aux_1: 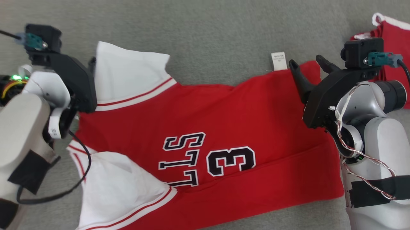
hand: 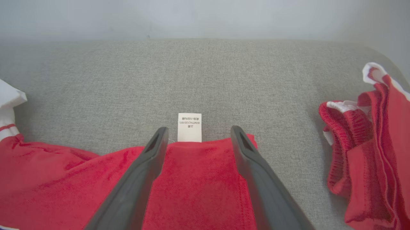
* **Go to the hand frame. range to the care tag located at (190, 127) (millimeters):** 175
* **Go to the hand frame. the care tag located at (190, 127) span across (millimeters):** 27
